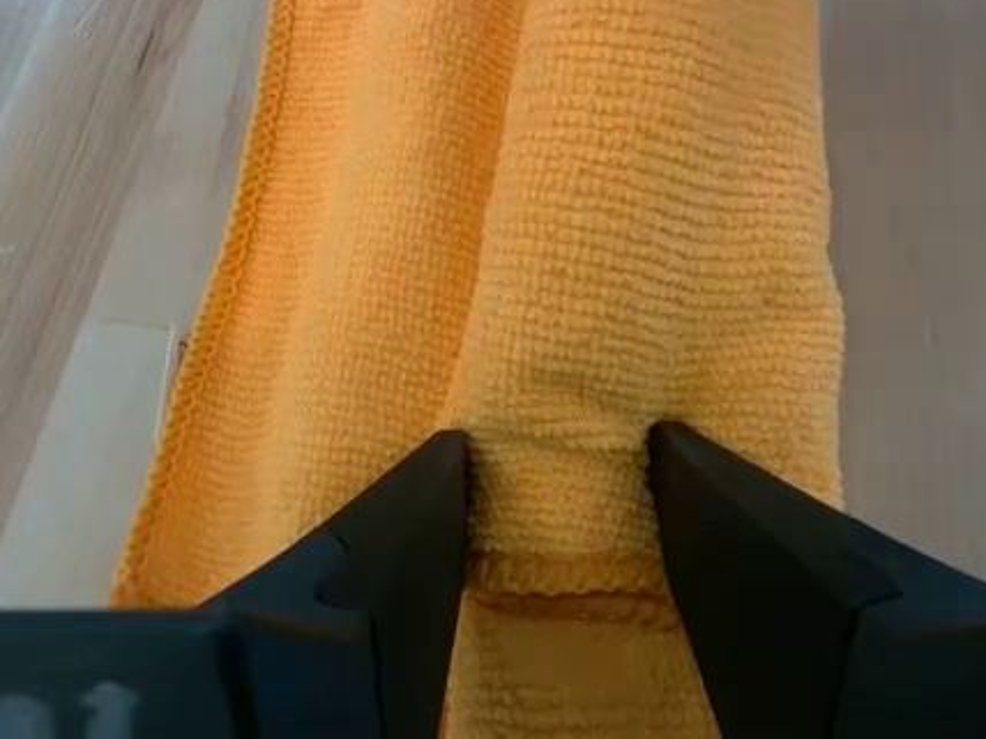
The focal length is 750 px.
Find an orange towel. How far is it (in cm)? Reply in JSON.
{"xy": [521, 263], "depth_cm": 10.3}
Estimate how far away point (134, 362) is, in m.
0.130
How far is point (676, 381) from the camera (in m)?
0.103
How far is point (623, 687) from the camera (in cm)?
10.0
